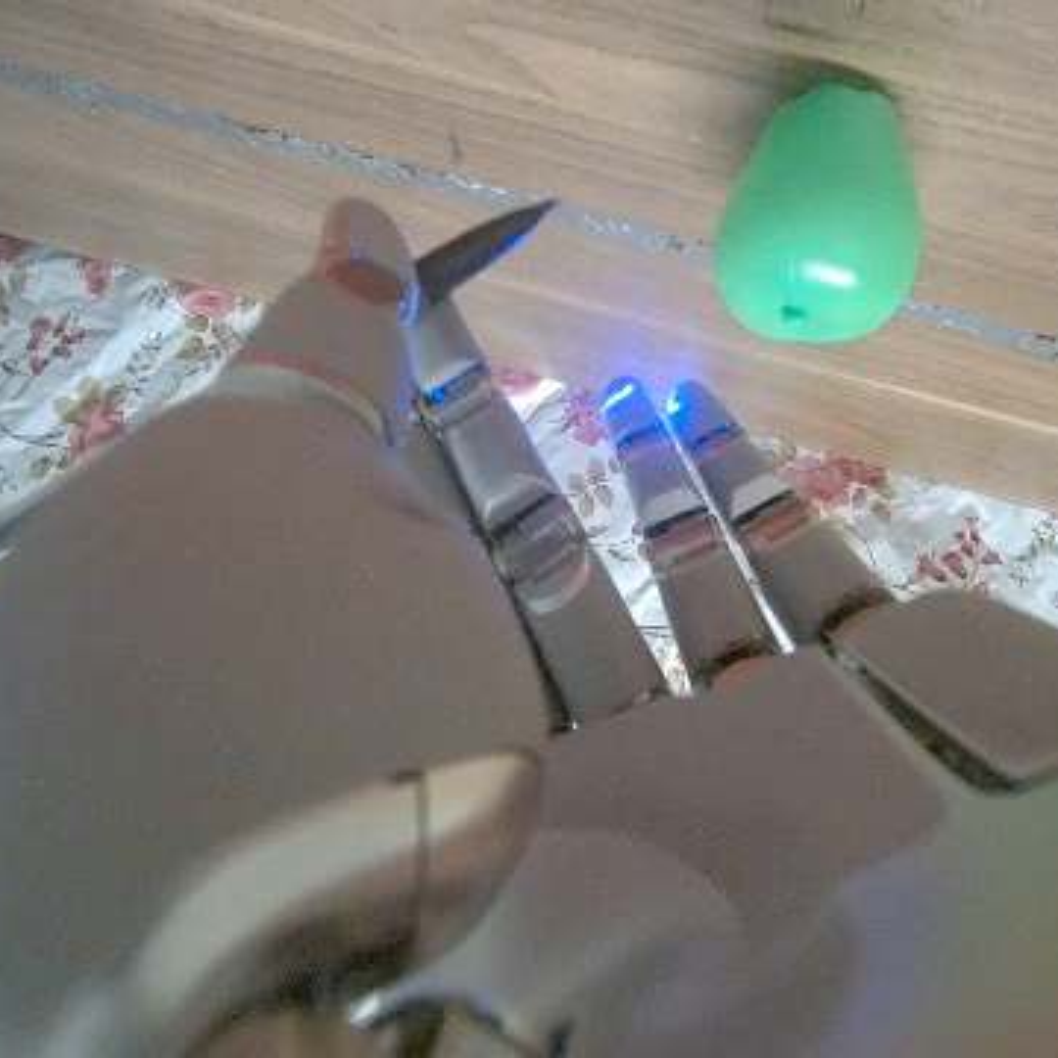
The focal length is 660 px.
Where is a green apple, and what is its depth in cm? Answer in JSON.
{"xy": [818, 224], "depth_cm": 20.5}
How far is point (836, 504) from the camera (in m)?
0.589
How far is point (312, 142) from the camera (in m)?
0.334
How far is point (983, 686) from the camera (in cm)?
6.7
